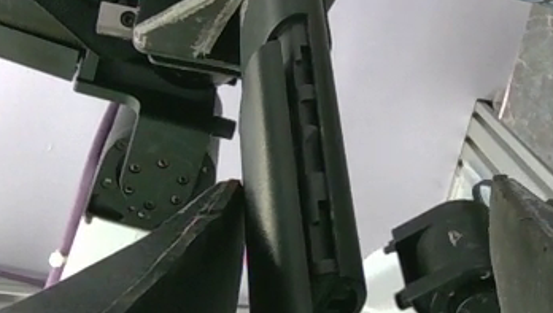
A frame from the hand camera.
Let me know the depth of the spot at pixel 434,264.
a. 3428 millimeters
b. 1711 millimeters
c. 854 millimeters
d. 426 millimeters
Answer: d
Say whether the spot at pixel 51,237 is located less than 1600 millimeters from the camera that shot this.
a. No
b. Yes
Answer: b
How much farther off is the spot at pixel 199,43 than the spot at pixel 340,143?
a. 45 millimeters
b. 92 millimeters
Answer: b
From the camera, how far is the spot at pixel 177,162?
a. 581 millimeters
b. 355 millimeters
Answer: b
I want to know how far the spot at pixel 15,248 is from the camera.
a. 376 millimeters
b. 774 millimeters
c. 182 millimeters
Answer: b
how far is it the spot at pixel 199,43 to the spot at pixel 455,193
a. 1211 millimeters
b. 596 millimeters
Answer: b
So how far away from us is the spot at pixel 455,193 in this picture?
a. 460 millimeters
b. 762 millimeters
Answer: b
